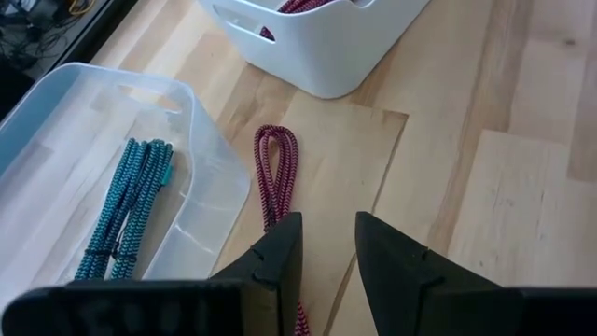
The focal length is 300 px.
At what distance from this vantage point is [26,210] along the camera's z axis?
268mm

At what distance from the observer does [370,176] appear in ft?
0.63

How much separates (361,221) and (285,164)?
116mm

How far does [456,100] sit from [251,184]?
0.15 meters

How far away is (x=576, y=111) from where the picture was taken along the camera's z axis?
17.4 cm

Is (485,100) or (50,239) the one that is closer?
(485,100)

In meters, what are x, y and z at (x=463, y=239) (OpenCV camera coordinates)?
(0.088, 0.037, 0.163)

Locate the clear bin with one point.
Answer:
(104, 188)

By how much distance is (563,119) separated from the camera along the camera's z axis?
0.17 meters

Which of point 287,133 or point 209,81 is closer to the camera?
point 287,133

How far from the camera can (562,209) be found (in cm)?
15.6

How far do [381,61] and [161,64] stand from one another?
0.720 ft

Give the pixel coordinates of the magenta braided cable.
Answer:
(277, 177)

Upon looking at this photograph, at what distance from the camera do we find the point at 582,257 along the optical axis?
145 mm

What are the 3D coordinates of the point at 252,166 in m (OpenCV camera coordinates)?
(-0.036, -0.003, 0.221)

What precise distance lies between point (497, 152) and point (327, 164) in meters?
0.10

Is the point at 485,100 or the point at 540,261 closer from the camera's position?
the point at 540,261

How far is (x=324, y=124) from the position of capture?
0.717ft

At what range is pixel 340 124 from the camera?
0.21m
